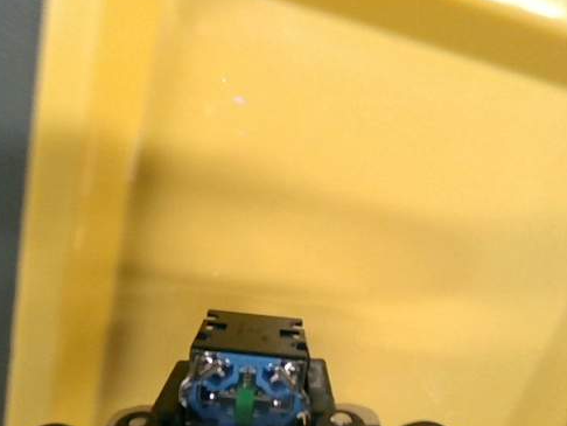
How far is the point at x=154, y=84 from where the picture was taken (cm)? ~15.3 cm
The point at x=387, y=124 and the tray floor at x=361, y=184: distance (cm)? ~2.4 cm
hey which is further back, the point at x=552, y=43 or the point at x=219, y=358 The point at x=552, y=43
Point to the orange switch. Not in the image
